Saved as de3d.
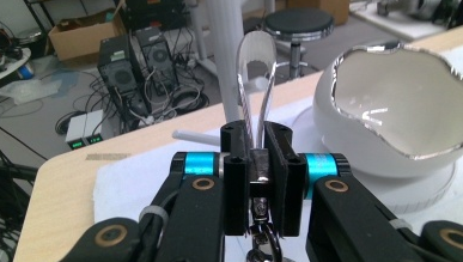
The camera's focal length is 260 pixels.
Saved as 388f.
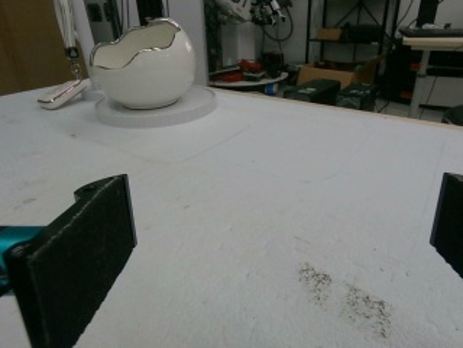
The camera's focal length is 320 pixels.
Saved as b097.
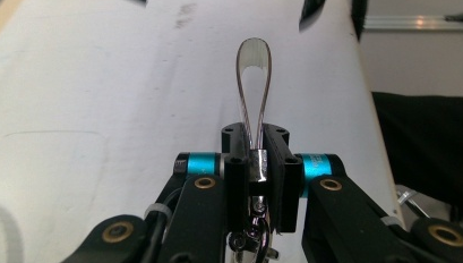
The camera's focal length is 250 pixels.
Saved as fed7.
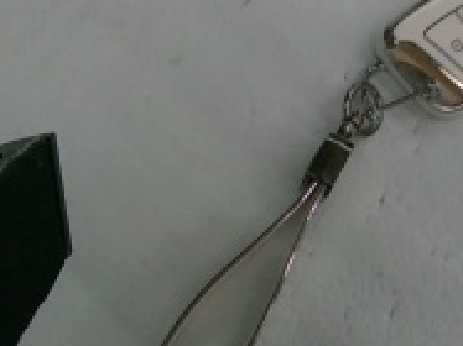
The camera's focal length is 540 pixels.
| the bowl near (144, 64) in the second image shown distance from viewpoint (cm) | 36 |
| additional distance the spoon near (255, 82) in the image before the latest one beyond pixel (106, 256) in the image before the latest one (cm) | 22 |
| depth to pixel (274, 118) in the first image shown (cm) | 35 |
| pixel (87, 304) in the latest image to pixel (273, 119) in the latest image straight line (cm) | 8 |
